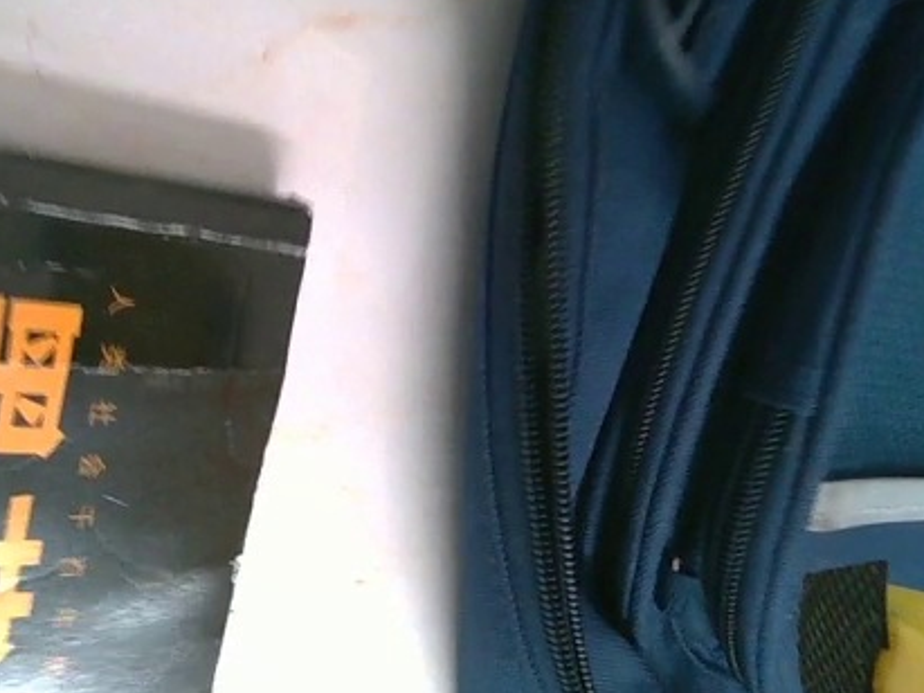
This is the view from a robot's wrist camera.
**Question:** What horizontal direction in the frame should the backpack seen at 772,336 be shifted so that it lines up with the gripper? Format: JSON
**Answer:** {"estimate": "left"}

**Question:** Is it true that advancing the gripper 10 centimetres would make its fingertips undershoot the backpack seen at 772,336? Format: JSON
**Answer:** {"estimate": false}

